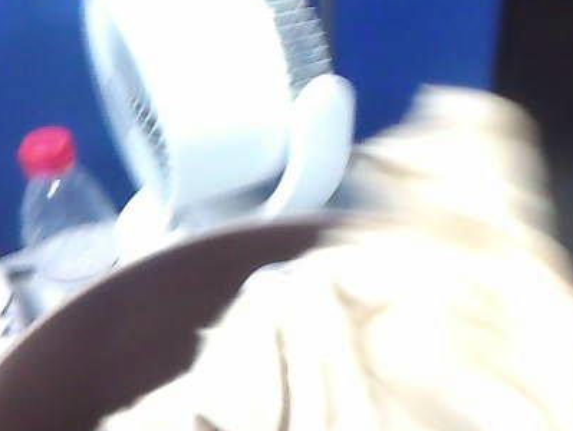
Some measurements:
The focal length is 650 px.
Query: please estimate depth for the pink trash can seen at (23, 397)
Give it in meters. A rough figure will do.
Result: 0.20 m
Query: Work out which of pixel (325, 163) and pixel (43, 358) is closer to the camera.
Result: pixel (43, 358)
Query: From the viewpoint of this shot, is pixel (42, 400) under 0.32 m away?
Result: yep
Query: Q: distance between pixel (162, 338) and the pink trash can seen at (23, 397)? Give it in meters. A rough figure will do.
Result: 0.05 m
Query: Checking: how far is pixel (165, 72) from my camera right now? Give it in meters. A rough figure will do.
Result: 0.45 m
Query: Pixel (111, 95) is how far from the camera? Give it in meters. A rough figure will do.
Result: 0.54 m
